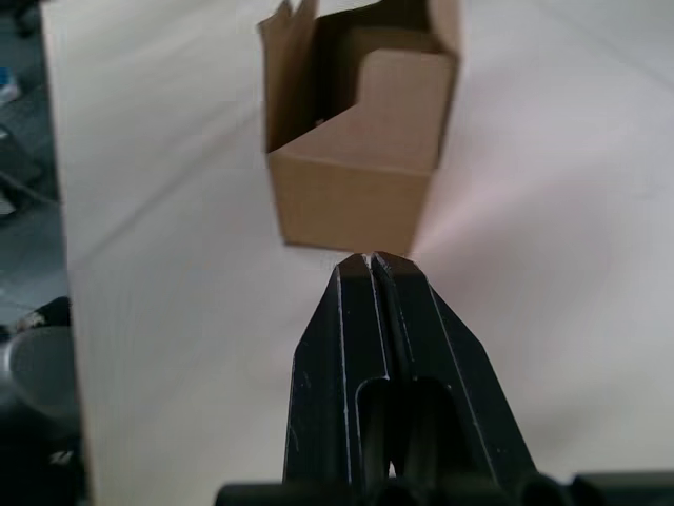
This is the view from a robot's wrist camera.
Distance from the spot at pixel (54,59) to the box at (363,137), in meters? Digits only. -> 0.310
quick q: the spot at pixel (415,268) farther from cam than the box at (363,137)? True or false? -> false
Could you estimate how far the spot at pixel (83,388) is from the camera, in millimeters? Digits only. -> 172
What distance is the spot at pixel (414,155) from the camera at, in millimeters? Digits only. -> 150
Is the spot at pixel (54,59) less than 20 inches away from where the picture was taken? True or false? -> true
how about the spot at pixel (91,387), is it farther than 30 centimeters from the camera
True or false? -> false
